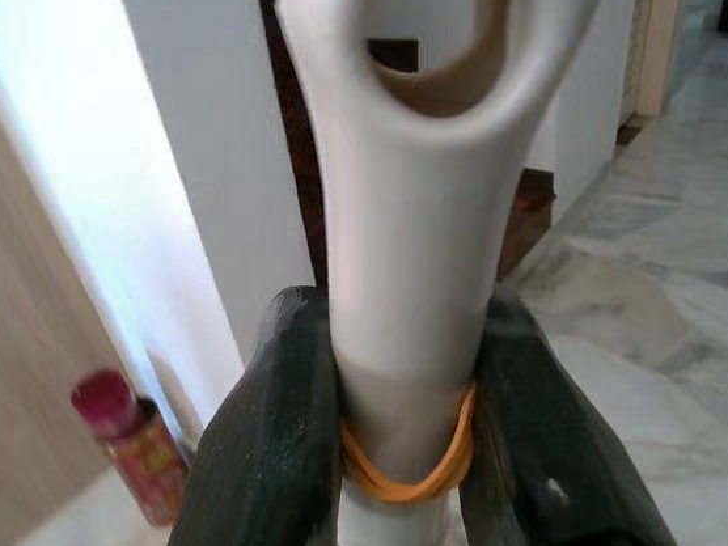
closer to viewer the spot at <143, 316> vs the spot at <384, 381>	the spot at <384, 381>
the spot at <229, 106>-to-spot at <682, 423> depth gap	44.8 cm
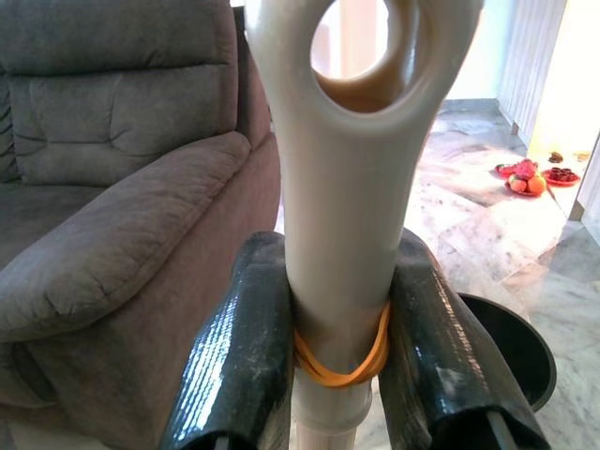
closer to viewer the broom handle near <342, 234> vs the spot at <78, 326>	the broom handle near <342, 234>
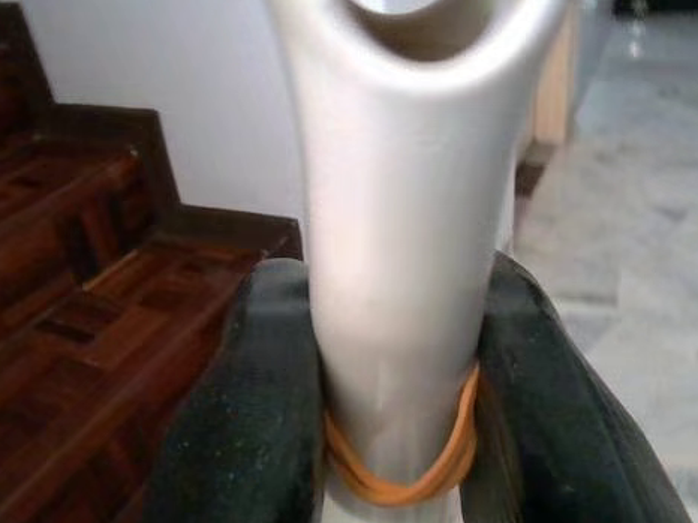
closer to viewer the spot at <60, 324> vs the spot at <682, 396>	the spot at <60, 324>
